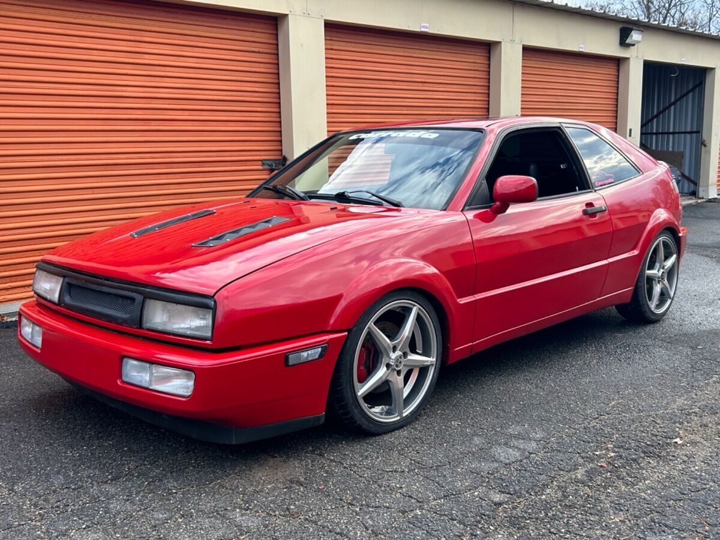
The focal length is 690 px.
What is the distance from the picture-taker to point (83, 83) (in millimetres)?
6383

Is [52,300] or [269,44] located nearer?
[52,300]

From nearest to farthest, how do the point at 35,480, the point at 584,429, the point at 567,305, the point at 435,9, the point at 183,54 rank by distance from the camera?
1. the point at 35,480
2. the point at 584,429
3. the point at 567,305
4. the point at 183,54
5. the point at 435,9

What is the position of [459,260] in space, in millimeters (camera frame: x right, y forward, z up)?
(496, 3430, 46)

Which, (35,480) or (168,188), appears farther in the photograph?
(168,188)

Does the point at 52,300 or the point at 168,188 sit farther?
the point at 168,188

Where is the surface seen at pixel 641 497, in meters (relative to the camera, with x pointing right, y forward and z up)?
(1.08, 2.66, -0.87)

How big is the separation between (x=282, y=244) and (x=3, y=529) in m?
1.46

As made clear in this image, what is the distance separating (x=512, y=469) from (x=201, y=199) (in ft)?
17.7

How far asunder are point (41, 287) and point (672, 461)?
2926mm

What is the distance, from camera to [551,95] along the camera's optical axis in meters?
11.8

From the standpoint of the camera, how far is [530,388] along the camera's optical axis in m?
3.84

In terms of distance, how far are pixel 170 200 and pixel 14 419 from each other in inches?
161

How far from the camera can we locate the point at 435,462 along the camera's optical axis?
2938 millimetres

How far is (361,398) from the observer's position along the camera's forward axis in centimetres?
304

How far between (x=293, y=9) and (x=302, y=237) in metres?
5.44

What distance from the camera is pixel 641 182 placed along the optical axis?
15.9 ft

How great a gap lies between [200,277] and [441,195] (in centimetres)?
150

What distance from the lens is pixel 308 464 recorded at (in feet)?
9.55

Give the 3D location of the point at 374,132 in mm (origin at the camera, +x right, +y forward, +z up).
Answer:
(93, 4359, 869)

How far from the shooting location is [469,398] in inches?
145

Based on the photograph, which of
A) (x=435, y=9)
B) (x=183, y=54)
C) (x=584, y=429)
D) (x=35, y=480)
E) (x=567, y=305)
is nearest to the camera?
(x=35, y=480)

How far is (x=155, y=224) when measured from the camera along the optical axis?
352 cm
